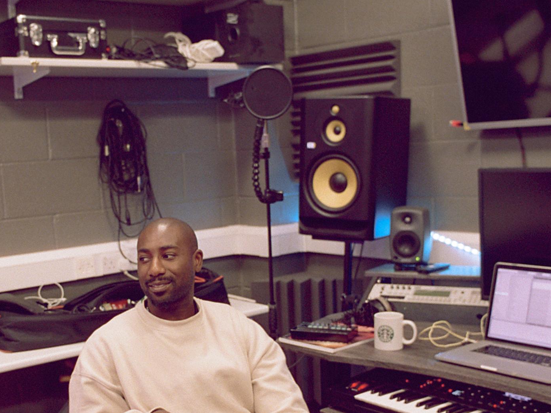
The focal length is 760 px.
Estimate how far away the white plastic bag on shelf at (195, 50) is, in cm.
297.3
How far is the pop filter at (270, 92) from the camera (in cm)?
277.0
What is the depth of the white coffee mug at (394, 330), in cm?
216.4
